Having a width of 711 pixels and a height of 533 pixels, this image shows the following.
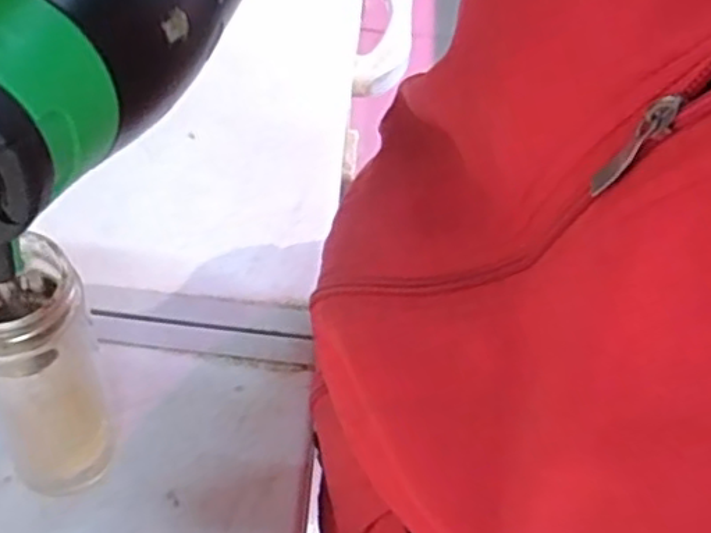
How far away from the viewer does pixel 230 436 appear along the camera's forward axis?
0.503 meters

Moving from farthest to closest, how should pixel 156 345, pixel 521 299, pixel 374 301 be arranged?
1. pixel 156 345
2. pixel 374 301
3. pixel 521 299

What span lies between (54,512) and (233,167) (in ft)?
0.962

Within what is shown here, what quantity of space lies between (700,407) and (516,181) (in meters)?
0.085

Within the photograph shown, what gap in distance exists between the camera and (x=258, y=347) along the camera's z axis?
0.542 m

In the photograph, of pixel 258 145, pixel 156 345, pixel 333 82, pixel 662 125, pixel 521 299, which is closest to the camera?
pixel 662 125

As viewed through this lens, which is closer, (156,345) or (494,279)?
(494,279)

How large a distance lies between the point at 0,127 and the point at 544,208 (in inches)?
7.01

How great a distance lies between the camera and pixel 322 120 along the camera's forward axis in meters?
0.695

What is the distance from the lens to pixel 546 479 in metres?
0.204

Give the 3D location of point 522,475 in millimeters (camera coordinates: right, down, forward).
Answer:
(45, 56, 212)

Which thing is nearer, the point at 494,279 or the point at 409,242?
the point at 494,279

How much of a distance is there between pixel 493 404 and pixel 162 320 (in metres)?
0.359

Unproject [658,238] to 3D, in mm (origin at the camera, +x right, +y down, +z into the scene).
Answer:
(67, -6, 174)

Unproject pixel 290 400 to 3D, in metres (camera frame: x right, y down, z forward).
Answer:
(-0.044, 0.089, 0.520)

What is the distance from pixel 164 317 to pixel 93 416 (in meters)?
0.094

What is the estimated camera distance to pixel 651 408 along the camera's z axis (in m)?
0.180

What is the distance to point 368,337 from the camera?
285 millimetres

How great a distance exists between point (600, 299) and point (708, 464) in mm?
42

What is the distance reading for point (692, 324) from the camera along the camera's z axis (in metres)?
0.171

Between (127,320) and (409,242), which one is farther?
(127,320)

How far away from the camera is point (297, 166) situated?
644mm

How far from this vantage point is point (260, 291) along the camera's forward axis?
573mm
